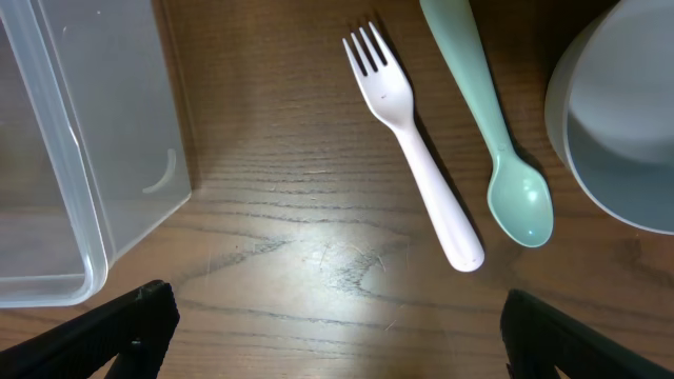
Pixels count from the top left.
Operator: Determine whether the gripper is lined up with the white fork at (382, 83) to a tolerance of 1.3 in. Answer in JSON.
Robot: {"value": false}
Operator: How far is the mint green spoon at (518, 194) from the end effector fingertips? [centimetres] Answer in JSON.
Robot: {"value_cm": 15.1}
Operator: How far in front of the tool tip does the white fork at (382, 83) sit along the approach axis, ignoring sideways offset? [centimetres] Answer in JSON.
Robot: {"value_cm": 12.5}
